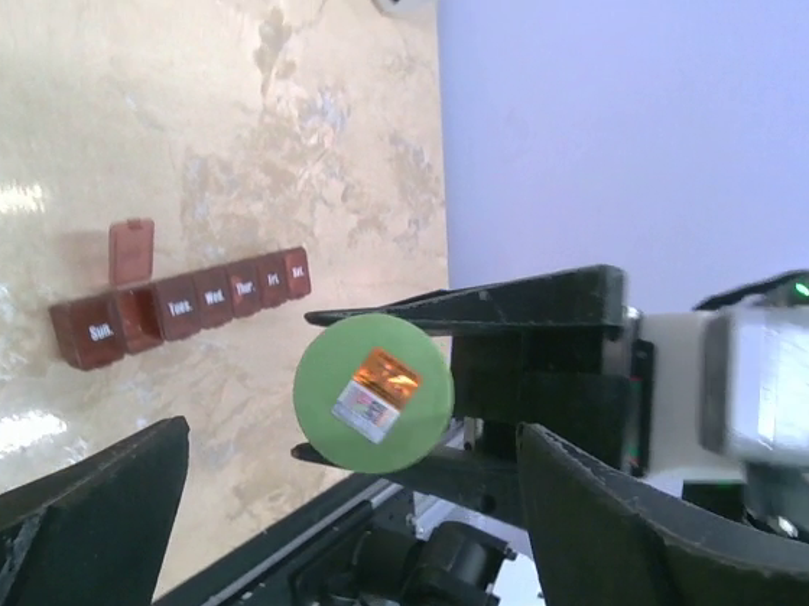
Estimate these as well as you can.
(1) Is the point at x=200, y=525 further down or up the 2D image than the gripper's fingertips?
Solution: Down
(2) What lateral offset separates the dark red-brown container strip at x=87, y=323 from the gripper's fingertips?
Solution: 15.1 centimeters to the left
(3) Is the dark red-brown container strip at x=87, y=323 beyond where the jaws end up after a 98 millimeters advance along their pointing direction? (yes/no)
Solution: Yes
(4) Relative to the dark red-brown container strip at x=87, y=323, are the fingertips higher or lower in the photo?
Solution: Lower
